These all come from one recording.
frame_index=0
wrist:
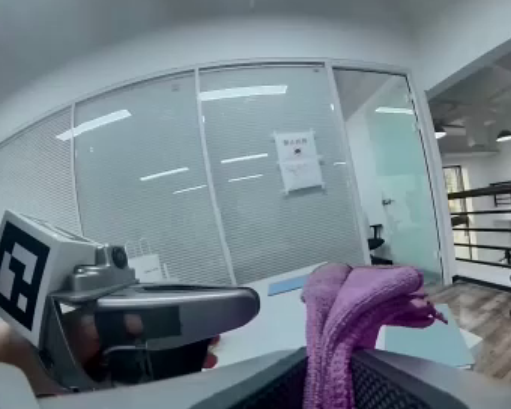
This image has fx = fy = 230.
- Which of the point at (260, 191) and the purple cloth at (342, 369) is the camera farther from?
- The point at (260, 191).
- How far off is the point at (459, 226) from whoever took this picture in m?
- 2.01m.
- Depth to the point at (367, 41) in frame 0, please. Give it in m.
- 1.98m.
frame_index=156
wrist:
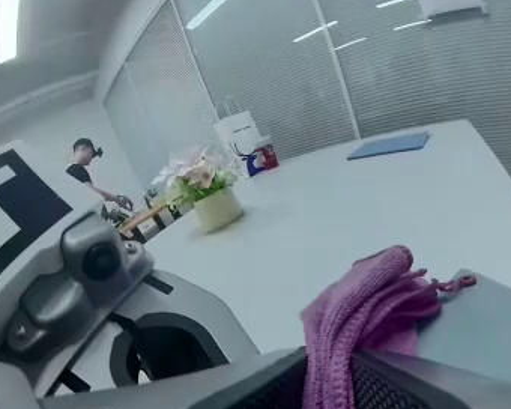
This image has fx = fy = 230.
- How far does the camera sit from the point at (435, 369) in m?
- 0.05m.
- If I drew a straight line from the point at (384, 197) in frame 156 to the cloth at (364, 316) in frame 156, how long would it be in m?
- 0.27m.
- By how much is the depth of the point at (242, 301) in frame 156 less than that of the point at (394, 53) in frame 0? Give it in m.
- 1.72m.
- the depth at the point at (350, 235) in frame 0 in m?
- 1.77m.
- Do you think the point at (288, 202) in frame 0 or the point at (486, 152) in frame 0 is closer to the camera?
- The point at (288, 202) in frame 0.
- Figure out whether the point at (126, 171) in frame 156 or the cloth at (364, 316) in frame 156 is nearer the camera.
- The cloth at (364, 316) in frame 156.
